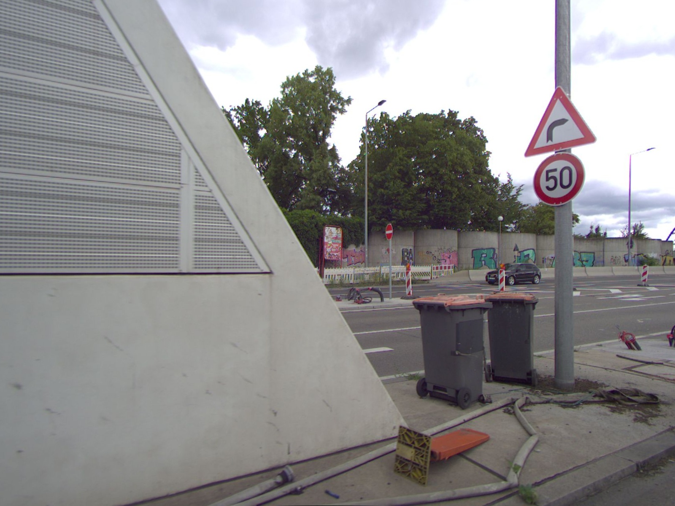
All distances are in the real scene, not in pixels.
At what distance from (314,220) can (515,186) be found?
79.8 feet

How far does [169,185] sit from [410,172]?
35.2 m

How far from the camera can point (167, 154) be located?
2.53 metres

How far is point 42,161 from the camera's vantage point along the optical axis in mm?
2192

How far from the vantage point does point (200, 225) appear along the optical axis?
2612 millimetres

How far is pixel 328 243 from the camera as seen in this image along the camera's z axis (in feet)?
109

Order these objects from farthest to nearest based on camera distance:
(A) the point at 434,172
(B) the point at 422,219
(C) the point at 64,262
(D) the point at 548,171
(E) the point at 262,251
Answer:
(B) the point at 422,219, (A) the point at 434,172, (D) the point at 548,171, (E) the point at 262,251, (C) the point at 64,262

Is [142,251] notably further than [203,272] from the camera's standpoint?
No

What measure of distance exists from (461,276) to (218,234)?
29.9 meters

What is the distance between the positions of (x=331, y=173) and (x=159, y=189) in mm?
37722

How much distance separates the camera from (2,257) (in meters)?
2.09

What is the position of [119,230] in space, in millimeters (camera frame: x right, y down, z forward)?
(-1255, -121, 2366)

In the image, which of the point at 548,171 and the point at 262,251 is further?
the point at 548,171

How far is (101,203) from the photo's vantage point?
233cm

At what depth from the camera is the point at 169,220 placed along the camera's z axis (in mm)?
2538

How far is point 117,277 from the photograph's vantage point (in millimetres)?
2371

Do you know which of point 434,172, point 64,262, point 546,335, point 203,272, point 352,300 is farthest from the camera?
point 434,172

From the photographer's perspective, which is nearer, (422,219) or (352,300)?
(352,300)

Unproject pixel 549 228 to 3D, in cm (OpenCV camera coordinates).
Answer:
(2380, -262, 4711)

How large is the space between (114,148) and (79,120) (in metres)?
0.21

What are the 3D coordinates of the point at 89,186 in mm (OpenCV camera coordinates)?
(-1395, -359, 2312)

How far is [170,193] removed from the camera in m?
2.53

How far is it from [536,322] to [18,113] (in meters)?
10.9
